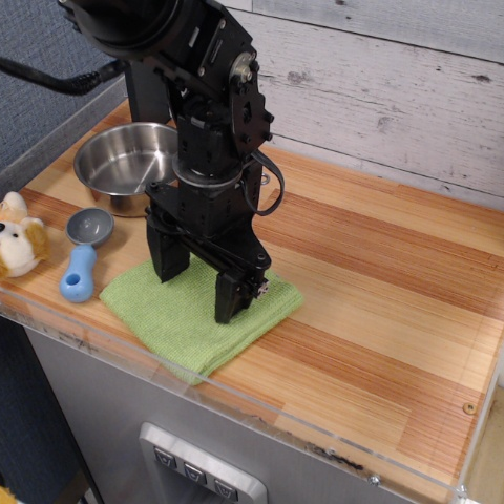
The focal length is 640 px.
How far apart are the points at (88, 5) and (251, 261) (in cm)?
18.3
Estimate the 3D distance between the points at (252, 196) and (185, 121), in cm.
7.5
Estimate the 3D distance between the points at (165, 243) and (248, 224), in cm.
6.1
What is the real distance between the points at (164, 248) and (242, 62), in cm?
15.7
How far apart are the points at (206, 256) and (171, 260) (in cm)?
4.3
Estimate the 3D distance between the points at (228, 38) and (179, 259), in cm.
19.2
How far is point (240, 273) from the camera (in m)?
0.386
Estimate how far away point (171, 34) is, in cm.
23.9
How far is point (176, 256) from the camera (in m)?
0.441
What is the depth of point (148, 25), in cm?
23.4
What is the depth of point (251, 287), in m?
0.387
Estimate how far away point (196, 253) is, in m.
0.410
